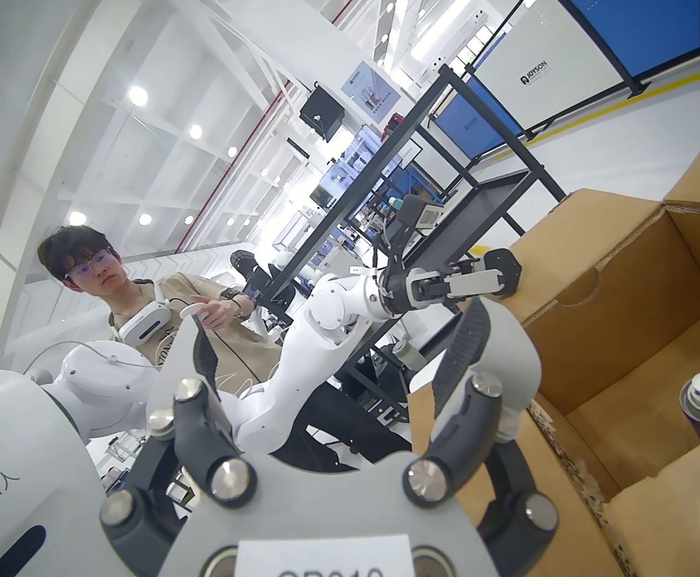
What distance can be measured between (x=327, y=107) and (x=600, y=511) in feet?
14.905

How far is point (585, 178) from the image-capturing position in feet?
5.383

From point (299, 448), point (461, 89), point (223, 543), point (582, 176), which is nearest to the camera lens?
point (223, 543)

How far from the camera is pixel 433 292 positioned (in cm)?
30.8

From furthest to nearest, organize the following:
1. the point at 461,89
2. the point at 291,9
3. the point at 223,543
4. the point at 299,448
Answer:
the point at 291,9 > the point at 299,448 > the point at 461,89 > the point at 223,543

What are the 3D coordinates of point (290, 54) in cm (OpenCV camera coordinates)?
(-72.8, -333.1, 352.2)

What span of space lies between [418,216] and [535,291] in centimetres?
16.4

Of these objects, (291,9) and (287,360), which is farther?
(291,9)

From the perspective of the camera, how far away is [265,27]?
342.1cm

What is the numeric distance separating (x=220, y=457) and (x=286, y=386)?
1.389 ft

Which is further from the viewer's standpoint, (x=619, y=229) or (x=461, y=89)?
(x=461, y=89)

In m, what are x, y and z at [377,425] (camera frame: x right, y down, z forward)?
(0.127, 0.500, 0.978)

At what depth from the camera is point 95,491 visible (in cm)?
25.7

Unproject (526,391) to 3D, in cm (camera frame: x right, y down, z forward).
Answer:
(5.6, 3.1, 7.9)

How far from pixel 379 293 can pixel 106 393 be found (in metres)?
0.422

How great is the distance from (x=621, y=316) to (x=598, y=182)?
1.932 meters

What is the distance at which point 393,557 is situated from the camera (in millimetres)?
49

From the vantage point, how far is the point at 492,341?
82 millimetres

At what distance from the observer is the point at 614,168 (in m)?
1.479

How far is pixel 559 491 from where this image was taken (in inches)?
6.69

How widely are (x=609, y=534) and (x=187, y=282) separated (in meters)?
1.126

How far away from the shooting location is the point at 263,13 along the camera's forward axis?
3.360 meters

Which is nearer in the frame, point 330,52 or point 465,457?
point 465,457
